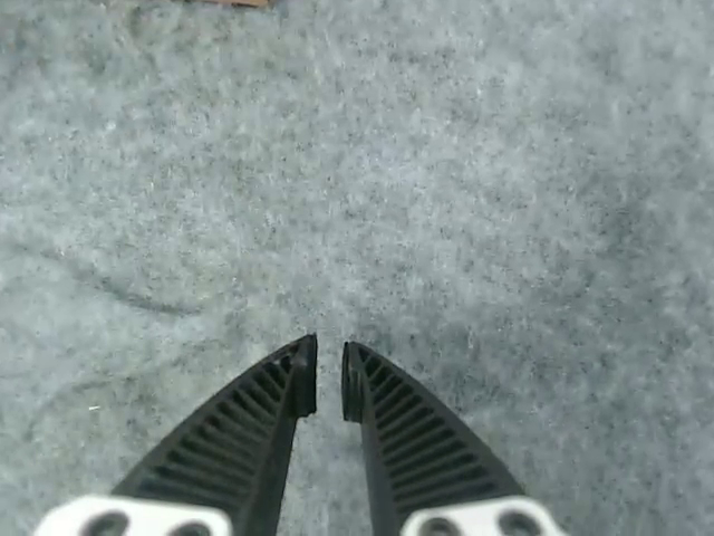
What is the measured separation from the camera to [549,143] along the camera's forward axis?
0.190 m

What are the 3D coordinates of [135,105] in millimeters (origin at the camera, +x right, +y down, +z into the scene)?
(-85, -60, 185)

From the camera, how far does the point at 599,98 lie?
196 millimetres

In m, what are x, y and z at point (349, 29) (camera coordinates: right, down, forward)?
(-0.007, -0.093, 0.197)

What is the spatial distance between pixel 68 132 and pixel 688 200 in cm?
22.7

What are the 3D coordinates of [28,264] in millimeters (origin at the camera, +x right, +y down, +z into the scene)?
(-112, -2, 167)

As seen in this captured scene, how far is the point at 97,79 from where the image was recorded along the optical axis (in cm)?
18.8

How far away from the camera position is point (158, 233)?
0.570 ft

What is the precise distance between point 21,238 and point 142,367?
0.060 meters

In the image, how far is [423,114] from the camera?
0.623 feet

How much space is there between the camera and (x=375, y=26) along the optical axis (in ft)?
0.651

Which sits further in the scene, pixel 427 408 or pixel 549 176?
pixel 549 176

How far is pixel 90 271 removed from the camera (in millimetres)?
169

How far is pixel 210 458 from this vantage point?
0.297 ft

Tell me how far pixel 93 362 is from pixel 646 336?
18.6cm

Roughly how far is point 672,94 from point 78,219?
0.739 ft

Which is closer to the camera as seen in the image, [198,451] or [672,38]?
[198,451]

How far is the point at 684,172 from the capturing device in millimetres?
189

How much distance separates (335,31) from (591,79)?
102 mm

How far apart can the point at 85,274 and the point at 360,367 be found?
0.356 ft

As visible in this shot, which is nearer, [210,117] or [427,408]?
[427,408]
